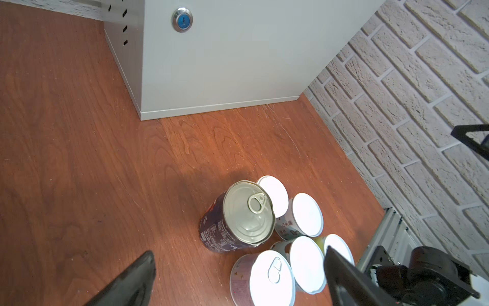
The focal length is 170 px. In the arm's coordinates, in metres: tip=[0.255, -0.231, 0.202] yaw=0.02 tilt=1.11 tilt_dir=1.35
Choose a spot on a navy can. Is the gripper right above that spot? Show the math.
Navy can: at (236, 224)
Where the gripper would land: (177, 275)
Offset right in the image ≈ 0.041 m
Offset up in the image ≈ 0.043 m
Image right, in the arm's axes = (cos(yaw), sin(yaw)) = (cos(0.02), sin(0.02)) = (1.000, 0.020)
Image up, in the arm's axes = (-sin(yaw), cos(yaw)) = (-0.020, 1.000)
Move = offset right · image right + offset up · image up = 0.041 · (1.000, 0.020) + 0.043 · (-0.020, 1.000) = (0.040, 0.044) m
Goal = tip + move = (0.255, -0.231) + (0.040, 0.044) = (0.295, -0.187) m
Length of the move = √(0.040² + 0.044²) = 0.059 m
Lined up (within 0.02 m)? 0.059 ≥ 0.02, so no
